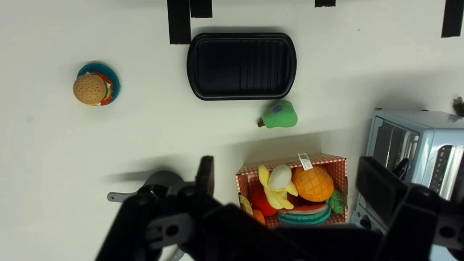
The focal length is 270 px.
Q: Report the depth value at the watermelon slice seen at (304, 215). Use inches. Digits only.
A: 25.5
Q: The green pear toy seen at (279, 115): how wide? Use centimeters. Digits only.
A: 8.3
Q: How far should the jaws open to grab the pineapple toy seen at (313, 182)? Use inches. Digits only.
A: 3.5
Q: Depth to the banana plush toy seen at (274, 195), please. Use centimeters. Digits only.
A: 61.4
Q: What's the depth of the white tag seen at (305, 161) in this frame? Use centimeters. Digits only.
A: 61.4
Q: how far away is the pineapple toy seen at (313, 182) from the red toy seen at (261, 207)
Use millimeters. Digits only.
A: 145
